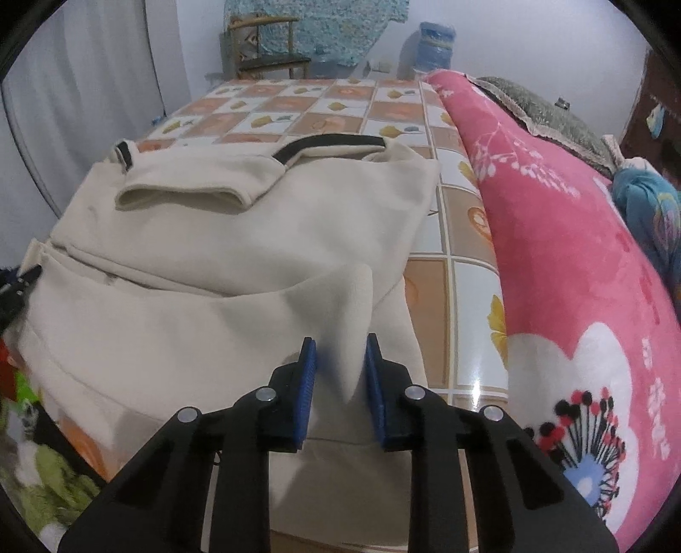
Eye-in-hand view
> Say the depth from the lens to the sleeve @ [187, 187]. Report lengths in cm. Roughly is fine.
The sleeve @ [187, 187] sits about 20 cm away.
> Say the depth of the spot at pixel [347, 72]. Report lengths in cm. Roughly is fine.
The spot at pixel [347, 72] sits about 147 cm away.
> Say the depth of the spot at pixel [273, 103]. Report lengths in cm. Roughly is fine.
The spot at pixel [273, 103] sits about 40 cm away.
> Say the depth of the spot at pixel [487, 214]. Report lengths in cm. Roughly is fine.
The spot at pixel [487, 214] sits about 22 cm away.
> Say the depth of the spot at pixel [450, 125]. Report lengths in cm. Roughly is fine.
The spot at pixel [450, 125] sits about 35 cm away.
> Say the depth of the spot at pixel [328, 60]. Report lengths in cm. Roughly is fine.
The spot at pixel [328, 60] sits about 138 cm away.
